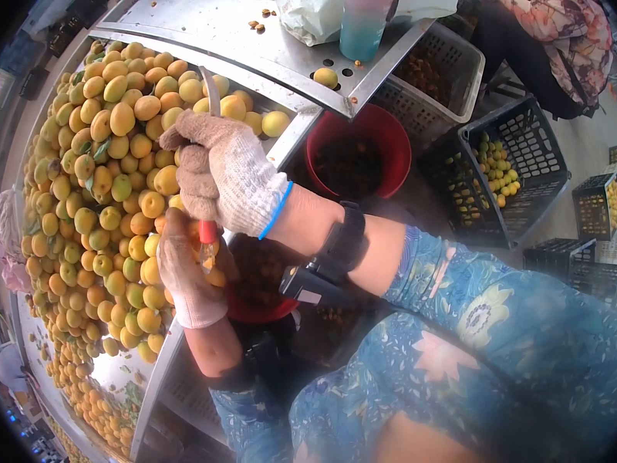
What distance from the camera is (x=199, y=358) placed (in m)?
0.229

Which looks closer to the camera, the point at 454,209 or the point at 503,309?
the point at 503,309

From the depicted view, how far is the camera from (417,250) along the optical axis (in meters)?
0.210

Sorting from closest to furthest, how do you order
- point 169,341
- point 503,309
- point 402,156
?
1. point 503,309
2. point 169,341
3. point 402,156

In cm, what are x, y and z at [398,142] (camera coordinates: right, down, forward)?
(22.4, -22.5, 54.2)

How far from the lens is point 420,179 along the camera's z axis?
75.1 centimetres

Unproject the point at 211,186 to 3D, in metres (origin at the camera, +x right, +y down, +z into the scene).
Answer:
(-0.082, -0.037, 0.186)

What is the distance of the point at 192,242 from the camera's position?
226 millimetres

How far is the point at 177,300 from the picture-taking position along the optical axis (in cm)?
21.1

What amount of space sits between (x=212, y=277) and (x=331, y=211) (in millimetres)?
138

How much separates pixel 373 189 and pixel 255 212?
0.555 meters

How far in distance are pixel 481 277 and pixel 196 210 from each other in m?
0.257

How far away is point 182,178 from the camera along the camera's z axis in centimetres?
19.2

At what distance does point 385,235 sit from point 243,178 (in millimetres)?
133

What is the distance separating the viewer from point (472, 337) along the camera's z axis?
144 mm

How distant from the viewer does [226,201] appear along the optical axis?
7.44 inches

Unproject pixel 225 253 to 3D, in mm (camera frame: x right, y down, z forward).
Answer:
(-91, 25, 250)

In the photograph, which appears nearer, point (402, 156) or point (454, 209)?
point (402, 156)

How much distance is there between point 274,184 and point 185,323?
6.78 inches

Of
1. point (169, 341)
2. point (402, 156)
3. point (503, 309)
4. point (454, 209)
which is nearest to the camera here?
point (503, 309)

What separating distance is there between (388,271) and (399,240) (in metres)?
0.032

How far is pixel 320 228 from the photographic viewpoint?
201mm
